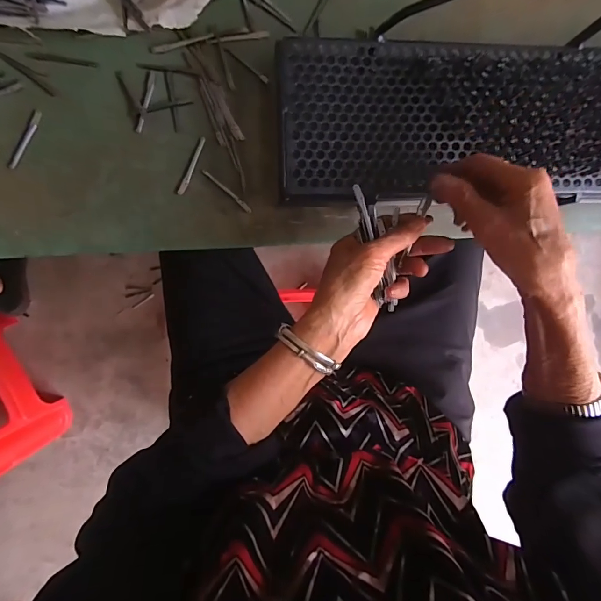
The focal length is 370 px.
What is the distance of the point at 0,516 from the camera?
1.023m

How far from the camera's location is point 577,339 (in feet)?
0.950

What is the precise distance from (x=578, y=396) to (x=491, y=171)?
0.199 meters

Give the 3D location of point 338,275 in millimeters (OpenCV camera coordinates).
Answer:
(31, -21, 303)

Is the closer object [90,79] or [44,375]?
[90,79]

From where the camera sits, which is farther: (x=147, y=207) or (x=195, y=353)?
(x=195, y=353)

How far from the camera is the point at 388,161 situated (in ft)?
1.200

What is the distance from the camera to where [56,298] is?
3.171 ft

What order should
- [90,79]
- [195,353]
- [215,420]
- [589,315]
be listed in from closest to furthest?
[215,420], [90,79], [195,353], [589,315]

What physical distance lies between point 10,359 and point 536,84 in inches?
43.51

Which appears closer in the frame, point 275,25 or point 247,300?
point 275,25

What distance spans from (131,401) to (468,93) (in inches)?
41.13

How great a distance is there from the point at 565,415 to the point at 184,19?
51.8 centimetres

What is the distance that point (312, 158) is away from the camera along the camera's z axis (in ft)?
1.165

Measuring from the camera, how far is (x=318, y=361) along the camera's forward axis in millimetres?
301

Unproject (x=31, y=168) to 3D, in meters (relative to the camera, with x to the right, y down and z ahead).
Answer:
(-0.288, -0.142, 0.399)

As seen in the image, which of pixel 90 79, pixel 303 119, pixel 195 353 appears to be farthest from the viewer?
pixel 195 353

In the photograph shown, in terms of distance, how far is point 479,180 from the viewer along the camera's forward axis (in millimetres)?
294

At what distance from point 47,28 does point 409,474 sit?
1.789 feet

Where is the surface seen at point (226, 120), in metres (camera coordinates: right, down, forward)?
(-0.082, -0.199, 0.411)

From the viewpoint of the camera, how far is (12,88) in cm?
38.8

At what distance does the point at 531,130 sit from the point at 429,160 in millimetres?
101

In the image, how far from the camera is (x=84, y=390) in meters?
1.014
